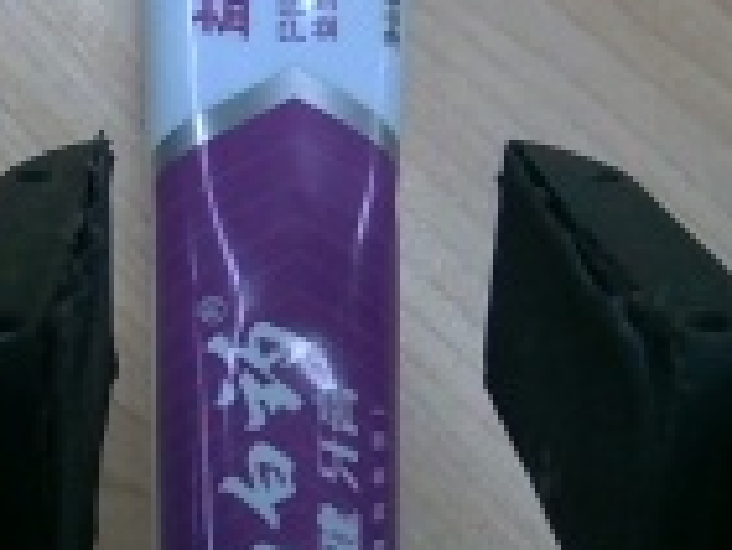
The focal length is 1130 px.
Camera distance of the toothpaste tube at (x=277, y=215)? 0.146m
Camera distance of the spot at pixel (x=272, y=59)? 0.149m
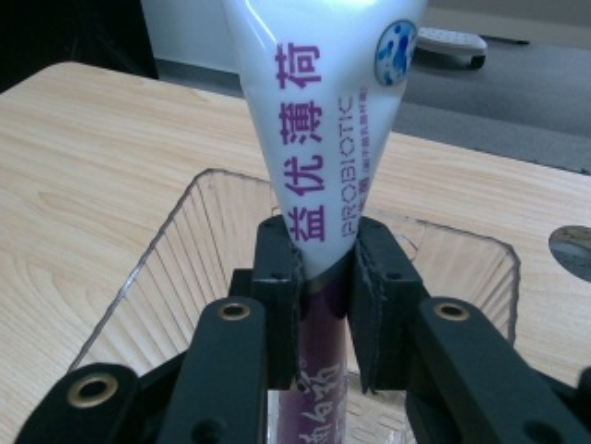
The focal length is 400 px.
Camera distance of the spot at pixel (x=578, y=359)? 0.220m
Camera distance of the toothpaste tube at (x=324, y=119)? 0.076m
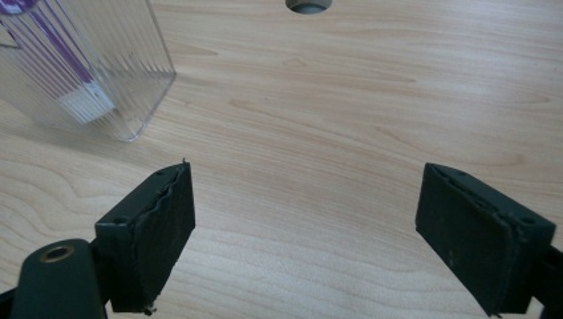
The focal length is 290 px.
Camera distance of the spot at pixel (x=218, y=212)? 0.187m
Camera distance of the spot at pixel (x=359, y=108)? 0.227m
